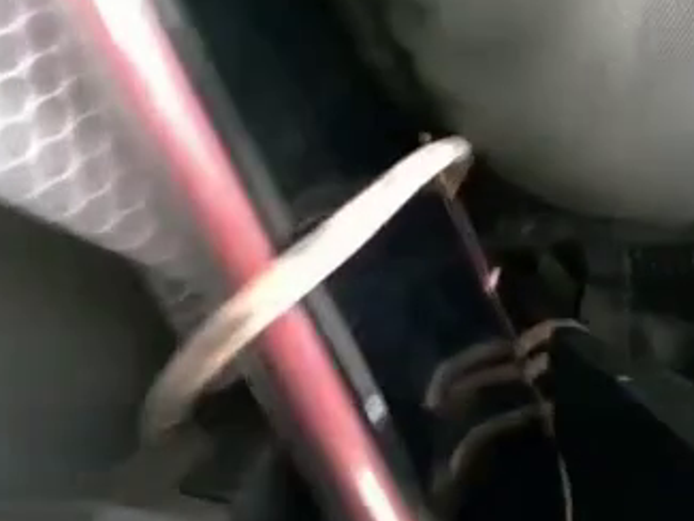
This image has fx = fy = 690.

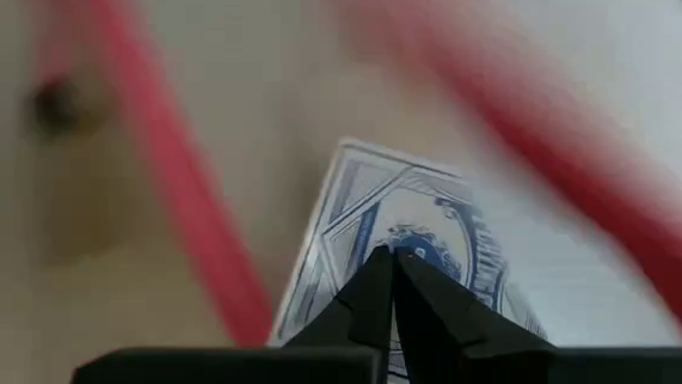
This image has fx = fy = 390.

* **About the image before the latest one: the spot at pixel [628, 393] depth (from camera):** 0.078 m
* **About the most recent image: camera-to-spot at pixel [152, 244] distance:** 0.114 m
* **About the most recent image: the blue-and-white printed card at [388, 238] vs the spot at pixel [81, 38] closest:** the blue-and-white printed card at [388, 238]
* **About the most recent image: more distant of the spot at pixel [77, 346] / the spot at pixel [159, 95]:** the spot at pixel [159, 95]
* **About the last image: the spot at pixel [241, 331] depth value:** 0.108 m
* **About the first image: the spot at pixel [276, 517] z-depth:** 0.071 m
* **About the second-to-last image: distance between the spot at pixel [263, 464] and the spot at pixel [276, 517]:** 0.008 m
